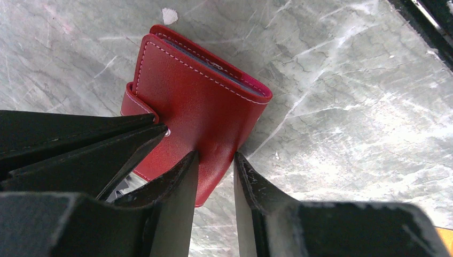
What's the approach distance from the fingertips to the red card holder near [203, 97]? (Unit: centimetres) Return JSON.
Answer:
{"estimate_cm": 1.1}
